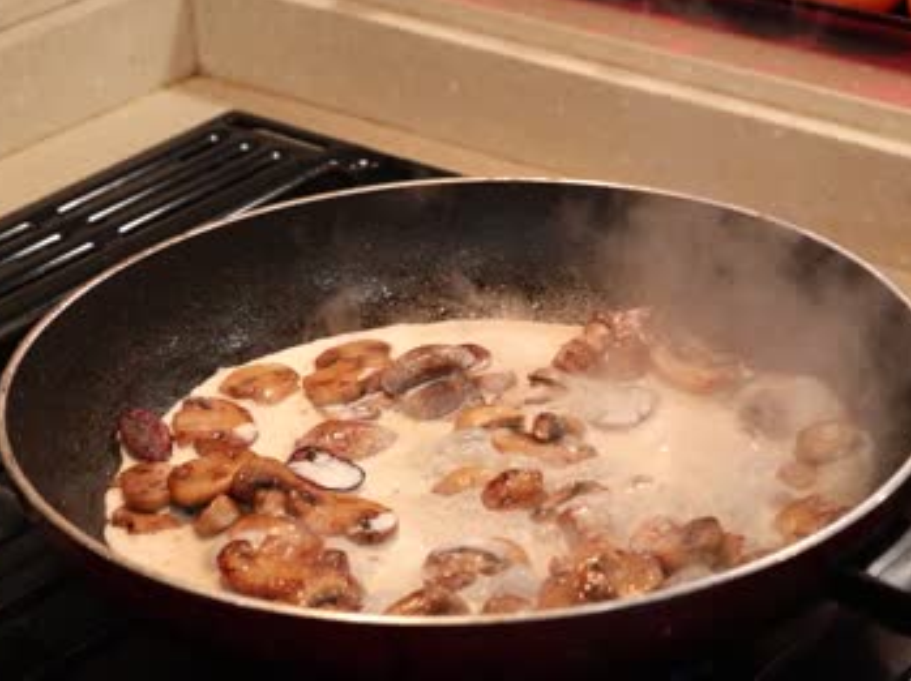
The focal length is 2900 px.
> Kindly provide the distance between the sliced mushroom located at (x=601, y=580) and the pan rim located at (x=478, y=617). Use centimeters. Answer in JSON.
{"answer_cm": 7.6}
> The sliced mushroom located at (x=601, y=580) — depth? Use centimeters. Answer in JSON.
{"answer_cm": 86.7}
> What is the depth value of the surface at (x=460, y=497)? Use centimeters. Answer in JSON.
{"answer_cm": 94.7}
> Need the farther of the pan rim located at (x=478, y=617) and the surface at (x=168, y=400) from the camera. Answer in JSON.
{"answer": "surface at (x=168, y=400)"}
